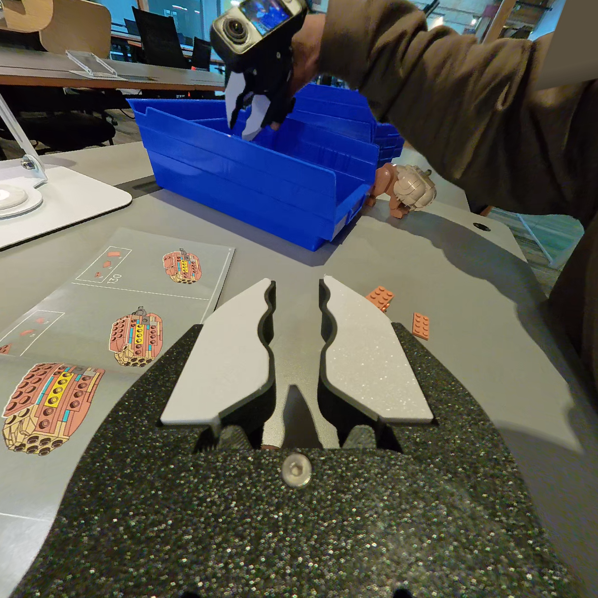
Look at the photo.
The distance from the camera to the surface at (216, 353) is 0.082 meters.
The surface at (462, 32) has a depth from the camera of 4.826 meters.
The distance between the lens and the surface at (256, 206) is 0.320 meters.
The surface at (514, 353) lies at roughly 0.259 meters from the camera.
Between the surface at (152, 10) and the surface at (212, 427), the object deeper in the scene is the surface at (152, 10).
